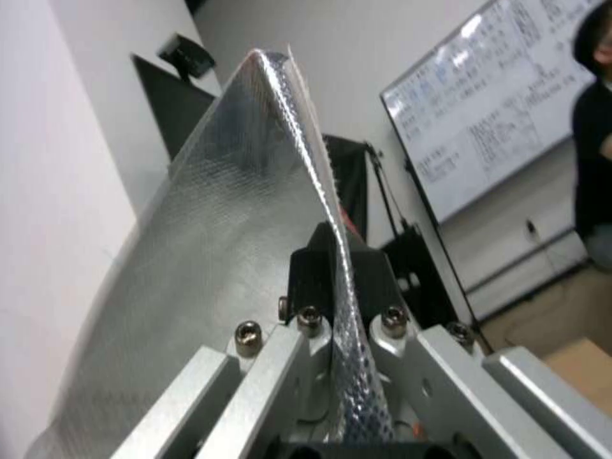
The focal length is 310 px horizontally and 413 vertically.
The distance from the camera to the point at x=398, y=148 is 2.44 metres.
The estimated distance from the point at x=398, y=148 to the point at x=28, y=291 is 2.27 metres.
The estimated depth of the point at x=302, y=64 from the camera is 2.61 metres.
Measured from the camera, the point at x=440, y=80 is 2.16 metres away.
